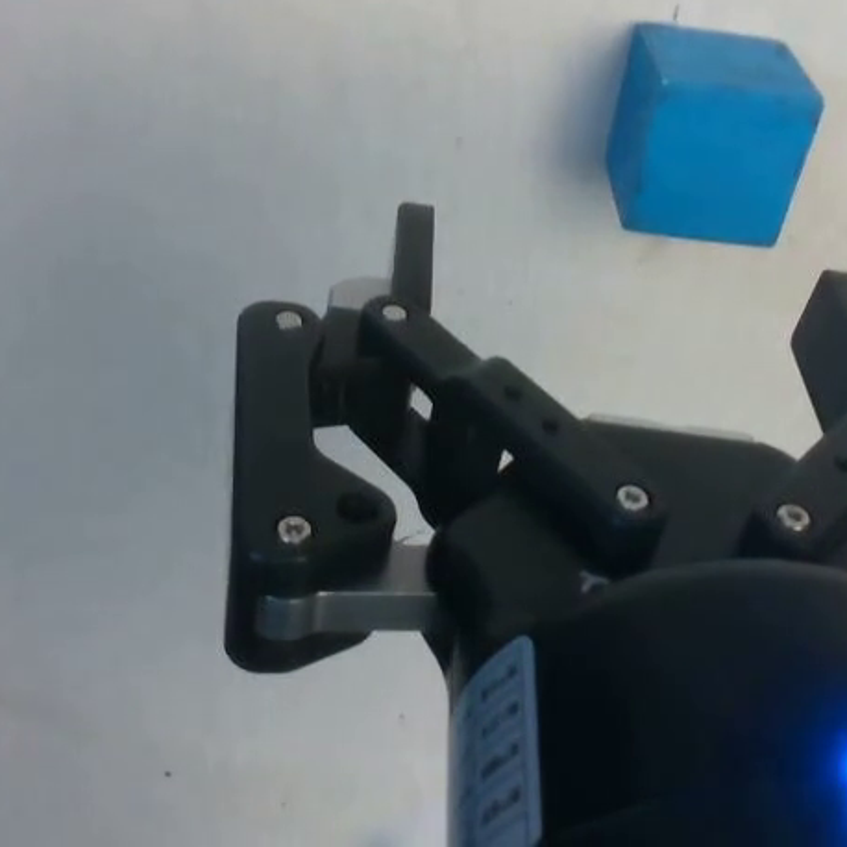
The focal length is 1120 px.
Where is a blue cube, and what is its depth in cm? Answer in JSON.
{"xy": [711, 132], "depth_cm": 33.1}
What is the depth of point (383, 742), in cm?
59.0
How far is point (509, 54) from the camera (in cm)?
36.7
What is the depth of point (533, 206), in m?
0.40
